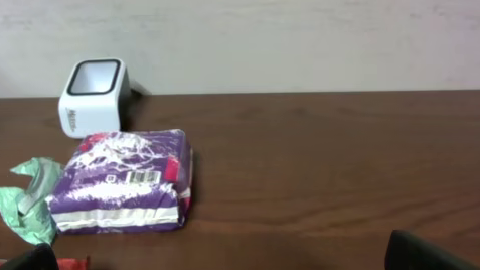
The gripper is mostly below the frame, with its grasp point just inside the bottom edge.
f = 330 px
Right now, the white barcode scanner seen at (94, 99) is 43 cm from the gripper tips.
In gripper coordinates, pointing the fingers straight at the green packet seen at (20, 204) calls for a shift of 18 cm to the left and 10 cm down.
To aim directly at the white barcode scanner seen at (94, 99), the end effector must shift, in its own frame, down.
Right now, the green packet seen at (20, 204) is 28 cm from the gripper tips.
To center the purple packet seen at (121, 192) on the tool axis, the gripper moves 9 cm to the left and 9 cm down.
